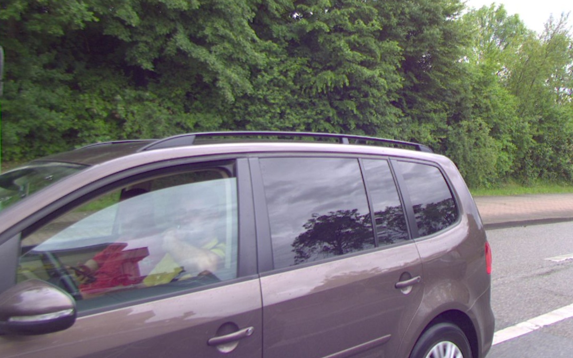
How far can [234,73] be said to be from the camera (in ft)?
48.6

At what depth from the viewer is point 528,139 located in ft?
78.8

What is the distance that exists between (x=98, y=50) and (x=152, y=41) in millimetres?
7189

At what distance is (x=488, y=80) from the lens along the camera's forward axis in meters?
23.1

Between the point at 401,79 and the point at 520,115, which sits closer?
the point at 401,79

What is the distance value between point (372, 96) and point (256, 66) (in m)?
4.17

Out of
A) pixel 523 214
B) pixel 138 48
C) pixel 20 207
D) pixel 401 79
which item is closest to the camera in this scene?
pixel 20 207

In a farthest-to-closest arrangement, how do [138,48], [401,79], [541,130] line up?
[541,130], [401,79], [138,48]

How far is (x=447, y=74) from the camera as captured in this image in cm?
2109

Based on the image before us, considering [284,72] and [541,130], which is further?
[541,130]

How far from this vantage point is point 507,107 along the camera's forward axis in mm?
23986

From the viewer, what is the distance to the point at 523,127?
2445 centimetres

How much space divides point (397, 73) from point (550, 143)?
13.1 metres

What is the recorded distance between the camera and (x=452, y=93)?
2249cm

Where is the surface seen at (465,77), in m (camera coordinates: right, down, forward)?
(8.06, -4.39, 22.63)

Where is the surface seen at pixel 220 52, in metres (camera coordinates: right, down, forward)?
(-1.87, -3.50, 15.24)

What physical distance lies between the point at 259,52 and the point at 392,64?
655 centimetres

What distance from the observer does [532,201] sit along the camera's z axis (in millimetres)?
17378

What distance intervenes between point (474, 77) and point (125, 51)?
52.8ft

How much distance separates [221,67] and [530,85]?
19.8 metres

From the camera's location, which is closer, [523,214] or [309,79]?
[523,214]

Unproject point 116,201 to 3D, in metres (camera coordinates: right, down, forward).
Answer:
(-0.63, 0.08, 2.05)

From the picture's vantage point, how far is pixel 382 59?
1822cm
